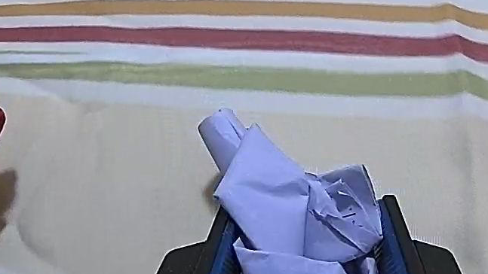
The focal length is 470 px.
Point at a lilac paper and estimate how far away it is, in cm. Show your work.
Location: (302, 223)
Edges: (242, 231), (372, 187)
Apparent span = √((372 − 242)² + (231 − 187)²) = 137 px
Actual span ≈ 3.3 cm
Depth = focal length × actual span / apparent span = 470 × 3.3 / 137 = 11.3 cm
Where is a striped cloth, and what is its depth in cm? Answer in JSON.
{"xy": [399, 36], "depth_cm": 18.8}
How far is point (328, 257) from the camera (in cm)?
10.3
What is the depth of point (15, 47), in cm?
20.0
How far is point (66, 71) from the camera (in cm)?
18.6
